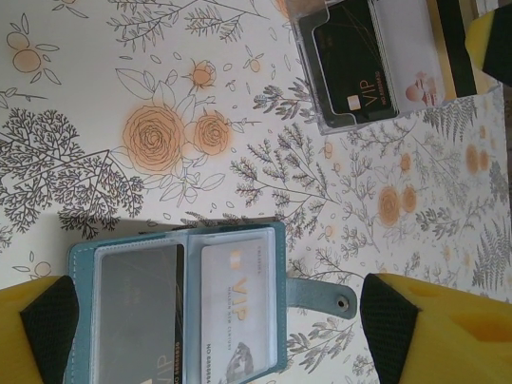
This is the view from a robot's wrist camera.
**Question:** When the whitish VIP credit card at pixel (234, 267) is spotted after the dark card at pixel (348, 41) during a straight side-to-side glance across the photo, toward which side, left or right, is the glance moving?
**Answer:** left

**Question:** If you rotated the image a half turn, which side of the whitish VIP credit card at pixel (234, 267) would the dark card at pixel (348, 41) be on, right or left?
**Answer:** left

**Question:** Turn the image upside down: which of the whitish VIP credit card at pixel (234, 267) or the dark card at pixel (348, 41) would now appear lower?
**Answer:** the dark card

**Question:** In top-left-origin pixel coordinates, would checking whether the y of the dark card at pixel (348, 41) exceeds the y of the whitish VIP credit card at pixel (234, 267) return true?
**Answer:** no

